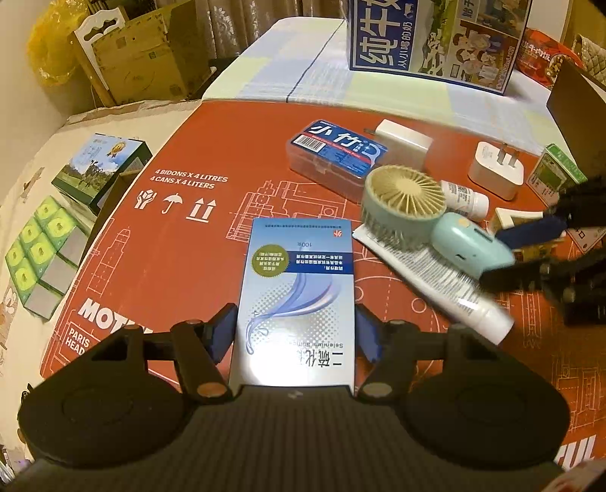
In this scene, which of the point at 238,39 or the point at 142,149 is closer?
the point at 142,149

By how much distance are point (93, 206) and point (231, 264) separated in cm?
49.2

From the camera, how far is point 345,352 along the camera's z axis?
4.80 inches

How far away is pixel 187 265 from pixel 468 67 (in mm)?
472

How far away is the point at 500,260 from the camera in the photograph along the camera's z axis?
0.148 meters

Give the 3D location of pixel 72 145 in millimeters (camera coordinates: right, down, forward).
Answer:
(-924, -395, 856)

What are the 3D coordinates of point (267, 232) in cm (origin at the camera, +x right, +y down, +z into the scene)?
(-1.6, -0.5, 16.6)

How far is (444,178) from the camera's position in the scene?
24.8 centimetres

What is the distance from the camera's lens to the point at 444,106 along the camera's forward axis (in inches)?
12.38

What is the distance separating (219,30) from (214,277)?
1725mm

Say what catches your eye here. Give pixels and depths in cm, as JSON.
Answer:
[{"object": "milk carton", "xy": [436, 38], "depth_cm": 29.3}, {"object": "white tube", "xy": [436, 273], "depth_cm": 17.8}, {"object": "blue box", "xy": [297, 299], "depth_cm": 14.0}]

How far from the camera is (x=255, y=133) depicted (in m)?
0.302

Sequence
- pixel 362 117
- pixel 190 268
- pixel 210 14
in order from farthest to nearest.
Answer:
pixel 210 14 > pixel 362 117 > pixel 190 268

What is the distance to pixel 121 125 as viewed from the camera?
86.2cm

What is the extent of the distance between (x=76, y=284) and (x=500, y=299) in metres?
0.374

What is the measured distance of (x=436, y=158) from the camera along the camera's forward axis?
26.5 centimetres

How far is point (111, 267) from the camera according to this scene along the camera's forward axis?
0.217m

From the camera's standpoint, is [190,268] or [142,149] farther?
[142,149]
